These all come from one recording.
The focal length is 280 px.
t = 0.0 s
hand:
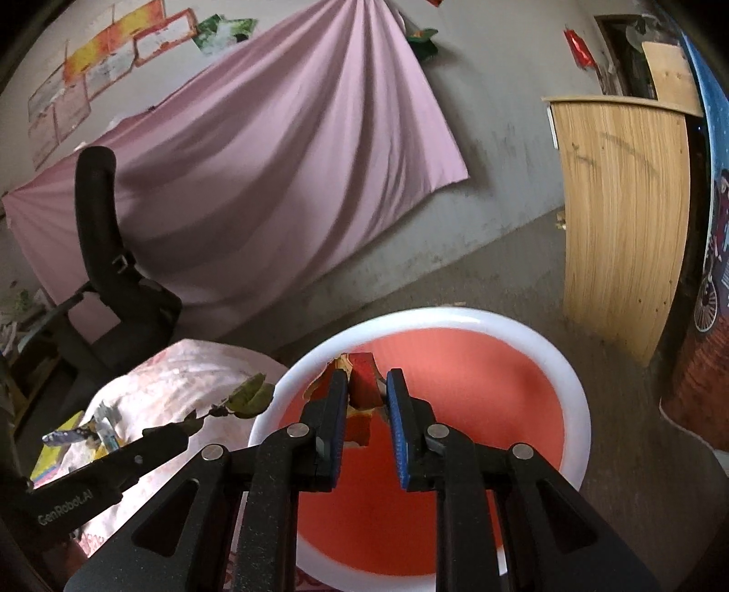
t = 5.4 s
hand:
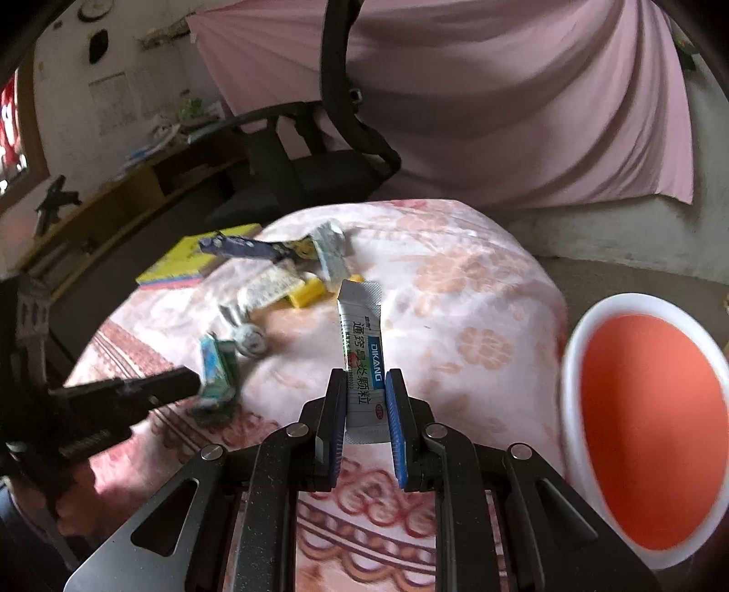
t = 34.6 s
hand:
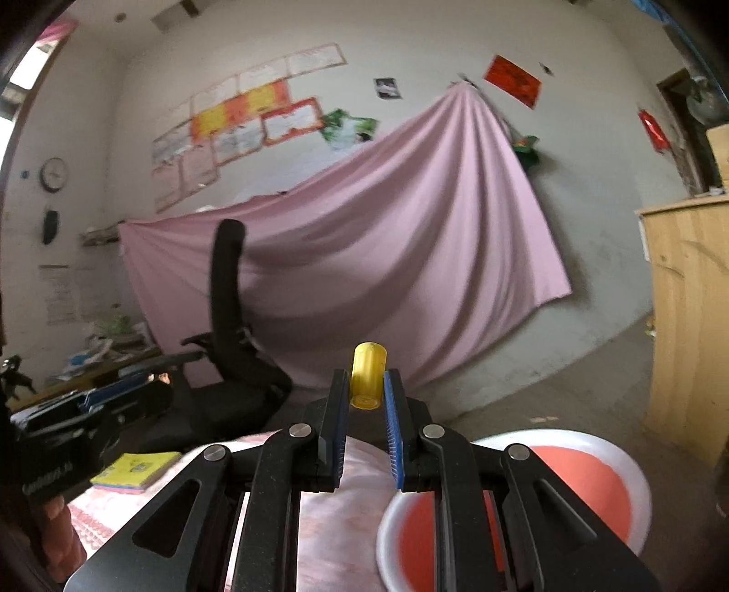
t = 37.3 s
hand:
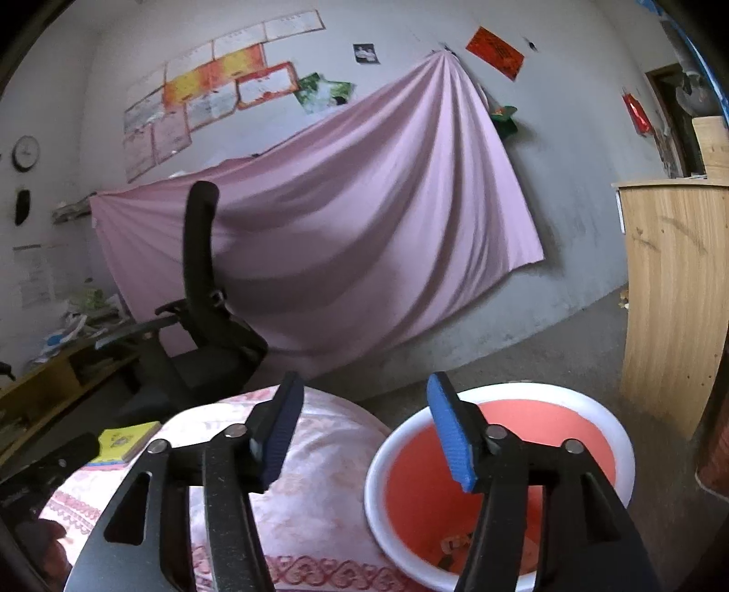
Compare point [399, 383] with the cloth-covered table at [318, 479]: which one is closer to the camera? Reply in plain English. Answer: The cloth-covered table at [318, 479] is the nearer one.
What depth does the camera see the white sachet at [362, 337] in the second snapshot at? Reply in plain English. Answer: Somewhere near 12.9 cm.
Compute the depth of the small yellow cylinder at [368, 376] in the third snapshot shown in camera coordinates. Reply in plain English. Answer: Depth: 12.2 cm.
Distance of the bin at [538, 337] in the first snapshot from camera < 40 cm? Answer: yes
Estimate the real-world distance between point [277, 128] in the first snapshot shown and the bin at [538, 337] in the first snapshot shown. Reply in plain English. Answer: I'd say 100.1 cm.
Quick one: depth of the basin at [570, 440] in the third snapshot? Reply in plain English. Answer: Roughly 24.4 cm.
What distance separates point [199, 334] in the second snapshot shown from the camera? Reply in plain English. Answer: Point [199, 334] in the second snapshot shown sits about 22.5 cm away.
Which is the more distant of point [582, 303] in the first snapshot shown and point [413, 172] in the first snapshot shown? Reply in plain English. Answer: Point [413, 172] in the first snapshot shown is further.
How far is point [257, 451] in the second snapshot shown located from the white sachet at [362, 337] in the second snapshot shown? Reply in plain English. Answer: Looks like 7.3 cm.
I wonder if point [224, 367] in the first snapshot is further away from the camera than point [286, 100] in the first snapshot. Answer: no
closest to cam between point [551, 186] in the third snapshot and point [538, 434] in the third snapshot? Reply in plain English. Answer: Closer: point [538, 434] in the third snapshot
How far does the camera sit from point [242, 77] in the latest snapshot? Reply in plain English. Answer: Looks like 90.0 cm.
